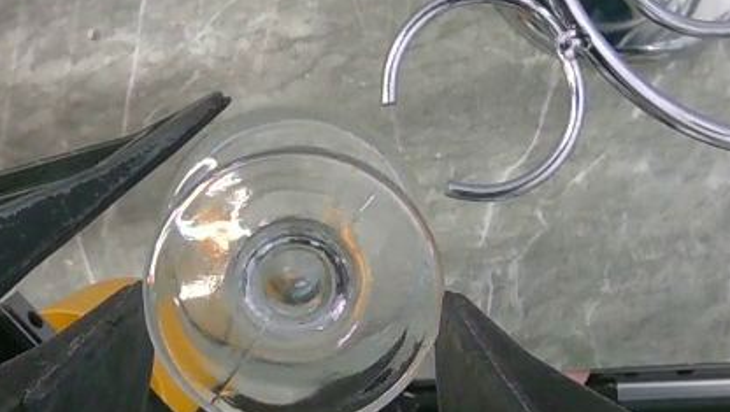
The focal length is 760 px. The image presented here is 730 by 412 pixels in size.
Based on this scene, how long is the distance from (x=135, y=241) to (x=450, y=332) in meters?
0.37

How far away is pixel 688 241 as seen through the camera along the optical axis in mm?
412

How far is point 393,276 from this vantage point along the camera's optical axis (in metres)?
0.14

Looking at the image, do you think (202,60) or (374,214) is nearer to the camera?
(374,214)

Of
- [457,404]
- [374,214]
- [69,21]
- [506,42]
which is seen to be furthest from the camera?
[69,21]

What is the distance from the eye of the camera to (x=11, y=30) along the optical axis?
0.44 meters

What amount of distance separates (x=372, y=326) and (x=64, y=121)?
36.4 cm

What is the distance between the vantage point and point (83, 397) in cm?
9.8

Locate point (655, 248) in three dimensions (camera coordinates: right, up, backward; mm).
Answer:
(154, -22, -415)

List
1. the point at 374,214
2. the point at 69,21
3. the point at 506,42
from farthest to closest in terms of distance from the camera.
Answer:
the point at 69,21, the point at 506,42, the point at 374,214

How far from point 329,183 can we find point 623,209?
306 mm

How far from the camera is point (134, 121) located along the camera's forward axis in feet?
1.45

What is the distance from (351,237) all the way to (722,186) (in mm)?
322

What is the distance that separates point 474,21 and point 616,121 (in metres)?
0.09

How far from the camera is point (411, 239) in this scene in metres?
0.14

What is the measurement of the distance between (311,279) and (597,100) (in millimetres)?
300

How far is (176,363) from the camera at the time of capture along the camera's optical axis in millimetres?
142

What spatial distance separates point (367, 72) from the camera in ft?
1.37

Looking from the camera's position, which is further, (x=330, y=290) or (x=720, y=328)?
(x=720, y=328)

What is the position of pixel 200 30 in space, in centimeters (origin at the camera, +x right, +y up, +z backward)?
(-9.3, 9.9, -42.5)

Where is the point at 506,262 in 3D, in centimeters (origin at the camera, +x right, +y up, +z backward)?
(7.8, -3.1, -42.8)

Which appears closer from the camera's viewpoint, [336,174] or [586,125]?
[336,174]

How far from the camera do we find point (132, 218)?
1.496ft
